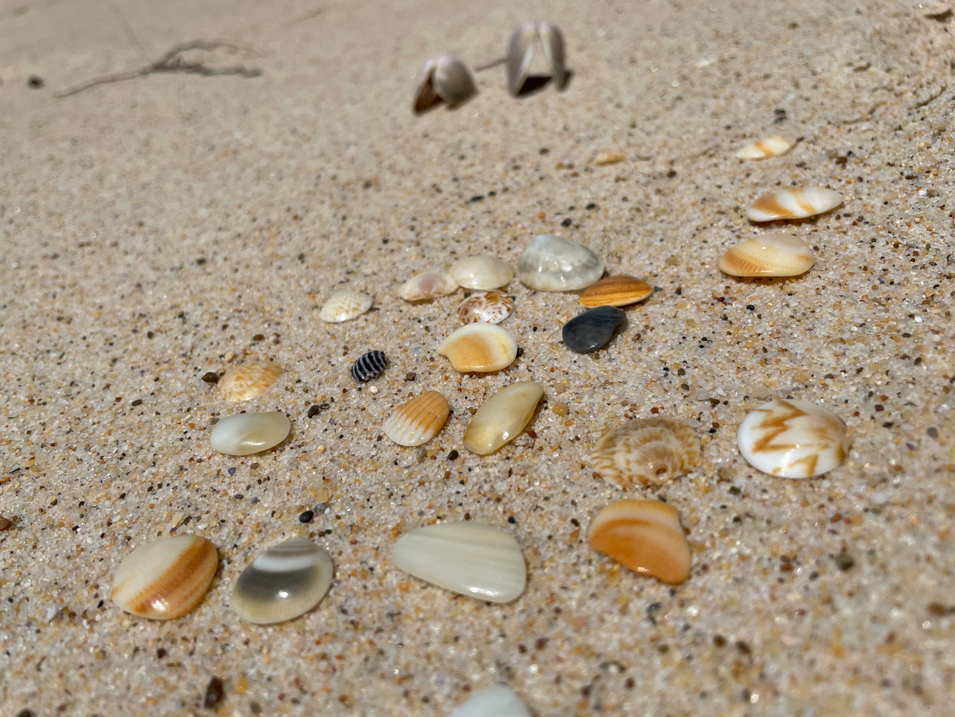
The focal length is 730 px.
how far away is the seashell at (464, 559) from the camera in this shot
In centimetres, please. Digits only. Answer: 11.5
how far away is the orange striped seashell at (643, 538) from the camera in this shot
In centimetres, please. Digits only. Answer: 11.3
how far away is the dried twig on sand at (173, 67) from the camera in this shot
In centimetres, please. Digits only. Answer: 29.2
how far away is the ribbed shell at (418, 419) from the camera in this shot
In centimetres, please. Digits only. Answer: 13.6
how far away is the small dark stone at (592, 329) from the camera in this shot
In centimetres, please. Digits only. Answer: 14.4
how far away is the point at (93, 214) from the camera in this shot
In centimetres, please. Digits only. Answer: 21.3
